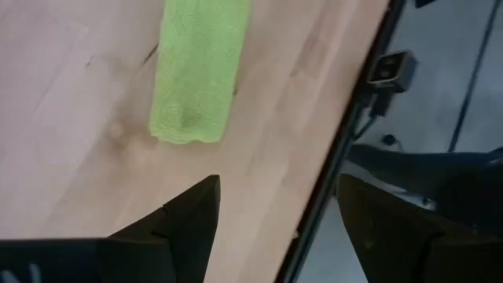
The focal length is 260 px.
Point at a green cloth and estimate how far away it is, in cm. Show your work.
Location: (203, 28)
Endpoints: (157, 65), (235, 74)
Apparent span = √((235 - 157)² + (74 - 65)²) = 79 px
True span ≈ 7.6 cm
Depth = focal length · true span / apparent span = 260 · 7.6 / 79 = 25.0 cm
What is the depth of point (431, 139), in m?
1.781
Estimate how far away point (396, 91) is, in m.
0.315
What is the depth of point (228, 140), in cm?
26.9
